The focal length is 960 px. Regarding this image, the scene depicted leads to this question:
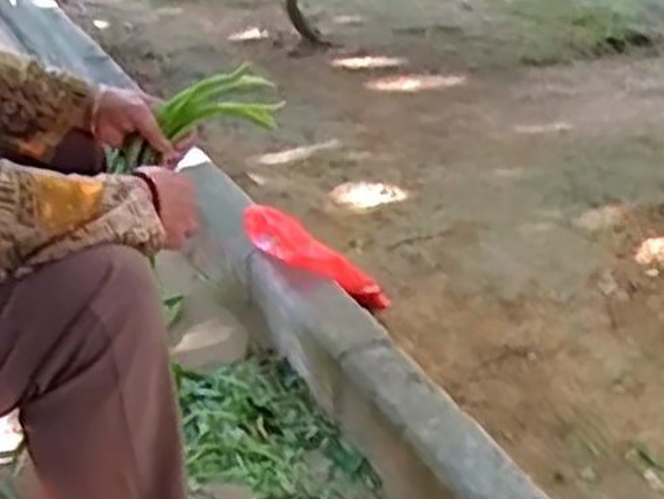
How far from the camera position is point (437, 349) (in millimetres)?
1507

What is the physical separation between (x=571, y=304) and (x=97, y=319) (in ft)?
3.03

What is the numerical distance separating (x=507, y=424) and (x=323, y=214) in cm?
71.4

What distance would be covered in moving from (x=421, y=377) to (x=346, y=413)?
5.21 inches

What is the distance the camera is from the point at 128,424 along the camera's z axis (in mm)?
911

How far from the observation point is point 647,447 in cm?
129.6

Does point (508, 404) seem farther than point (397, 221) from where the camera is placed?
No

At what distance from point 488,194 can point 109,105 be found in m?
1.03

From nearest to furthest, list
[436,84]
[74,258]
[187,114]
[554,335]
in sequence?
[74,258], [187,114], [554,335], [436,84]

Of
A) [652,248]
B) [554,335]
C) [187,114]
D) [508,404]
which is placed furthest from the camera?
[652,248]

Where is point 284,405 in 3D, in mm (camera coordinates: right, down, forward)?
(-71, 234, 1466)

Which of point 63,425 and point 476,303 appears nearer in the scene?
point 63,425

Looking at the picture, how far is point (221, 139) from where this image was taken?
84.54 inches

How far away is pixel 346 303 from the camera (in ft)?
4.61

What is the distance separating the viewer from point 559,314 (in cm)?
155.4

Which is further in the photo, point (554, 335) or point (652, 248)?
point (652, 248)

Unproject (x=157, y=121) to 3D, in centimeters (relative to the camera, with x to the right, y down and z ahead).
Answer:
(-19.9, -14.6, 111.3)

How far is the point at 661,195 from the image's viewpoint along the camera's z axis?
1971 millimetres

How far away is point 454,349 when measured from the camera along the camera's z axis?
1513 millimetres

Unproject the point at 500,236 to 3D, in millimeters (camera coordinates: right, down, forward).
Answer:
(316, -25, 1794)

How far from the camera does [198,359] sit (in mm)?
1634

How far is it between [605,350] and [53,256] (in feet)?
3.00

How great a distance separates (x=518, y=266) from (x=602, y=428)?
1.363ft
